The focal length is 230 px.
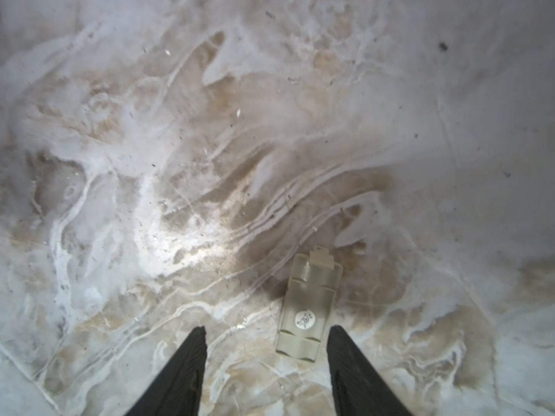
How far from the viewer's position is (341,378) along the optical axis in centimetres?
8.1

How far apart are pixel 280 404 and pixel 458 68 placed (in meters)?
0.178

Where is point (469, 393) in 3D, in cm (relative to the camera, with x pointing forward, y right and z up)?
(12.6, 9.9, -8.9)

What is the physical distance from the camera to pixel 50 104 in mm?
111

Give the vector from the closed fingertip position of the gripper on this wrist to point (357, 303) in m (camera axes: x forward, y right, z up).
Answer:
(0.026, 0.045, 0.004)

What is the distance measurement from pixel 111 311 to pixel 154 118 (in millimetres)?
106

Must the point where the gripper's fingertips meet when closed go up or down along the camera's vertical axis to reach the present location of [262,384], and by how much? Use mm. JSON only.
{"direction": "down", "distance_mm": 45}

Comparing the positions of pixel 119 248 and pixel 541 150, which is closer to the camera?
pixel 541 150

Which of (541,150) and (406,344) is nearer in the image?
(541,150)

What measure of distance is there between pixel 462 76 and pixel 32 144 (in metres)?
0.203

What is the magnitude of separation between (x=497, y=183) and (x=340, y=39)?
0.290 feet

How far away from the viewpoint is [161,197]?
0.382 ft

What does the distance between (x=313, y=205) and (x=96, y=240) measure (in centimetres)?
11.8

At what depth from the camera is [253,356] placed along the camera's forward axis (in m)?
0.131

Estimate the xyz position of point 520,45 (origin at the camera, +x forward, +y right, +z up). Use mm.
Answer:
(94, 94, 59)

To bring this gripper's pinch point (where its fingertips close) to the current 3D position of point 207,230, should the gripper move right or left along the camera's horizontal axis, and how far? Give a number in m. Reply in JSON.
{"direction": "left", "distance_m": 0.031}

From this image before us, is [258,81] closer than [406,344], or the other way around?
[258,81]

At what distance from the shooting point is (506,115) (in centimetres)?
10.0

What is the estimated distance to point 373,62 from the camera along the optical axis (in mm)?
99

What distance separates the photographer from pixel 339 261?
11.7cm

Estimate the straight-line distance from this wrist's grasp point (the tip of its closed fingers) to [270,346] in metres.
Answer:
0.041

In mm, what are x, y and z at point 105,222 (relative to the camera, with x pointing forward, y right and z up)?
(121, -92, -7)

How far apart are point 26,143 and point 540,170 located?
0.241 m

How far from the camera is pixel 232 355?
0.132 m

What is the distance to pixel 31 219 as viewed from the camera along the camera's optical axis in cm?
12.4
